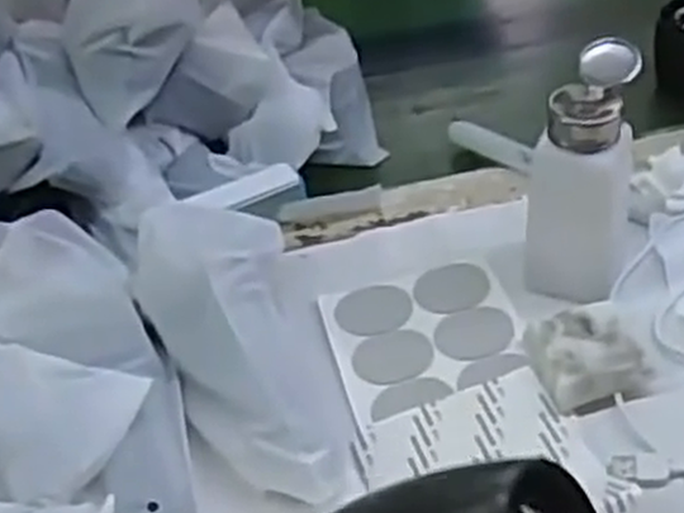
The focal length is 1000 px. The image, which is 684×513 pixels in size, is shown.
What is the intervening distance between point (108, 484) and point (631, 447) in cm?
26.3

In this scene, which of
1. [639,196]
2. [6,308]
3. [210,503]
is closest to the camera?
[210,503]

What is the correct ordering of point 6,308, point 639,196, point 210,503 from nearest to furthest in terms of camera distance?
point 210,503 → point 6,308 → point 639,196

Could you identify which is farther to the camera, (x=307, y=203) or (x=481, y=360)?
(x=307, y=203)

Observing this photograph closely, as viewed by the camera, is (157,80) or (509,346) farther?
(157,80)

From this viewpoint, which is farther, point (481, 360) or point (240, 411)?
point (481, 360)

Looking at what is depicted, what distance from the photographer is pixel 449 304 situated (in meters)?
0.612

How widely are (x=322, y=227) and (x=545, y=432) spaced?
237 millimetres

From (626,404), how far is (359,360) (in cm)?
15.4

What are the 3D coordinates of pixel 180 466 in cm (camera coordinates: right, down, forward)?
(-7.9, 10.4, 50.7)

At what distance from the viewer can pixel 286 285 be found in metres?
0.631

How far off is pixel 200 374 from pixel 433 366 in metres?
0.132

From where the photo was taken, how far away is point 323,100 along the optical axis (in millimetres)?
724

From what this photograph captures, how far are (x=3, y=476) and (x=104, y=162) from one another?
220mm

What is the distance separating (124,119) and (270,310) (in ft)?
0.692

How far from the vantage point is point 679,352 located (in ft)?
1.821

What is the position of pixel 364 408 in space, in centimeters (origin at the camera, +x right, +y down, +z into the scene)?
(1.2, 8.4, 55.2)

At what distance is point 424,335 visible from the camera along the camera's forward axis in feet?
1.952

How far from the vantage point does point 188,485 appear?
0.500 meters

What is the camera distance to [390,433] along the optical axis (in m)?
0.537

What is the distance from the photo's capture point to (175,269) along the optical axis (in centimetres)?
55.5

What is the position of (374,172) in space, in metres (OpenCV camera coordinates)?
(0.025, -0.064, 0.769)

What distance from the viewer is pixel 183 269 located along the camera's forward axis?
1.808 feet
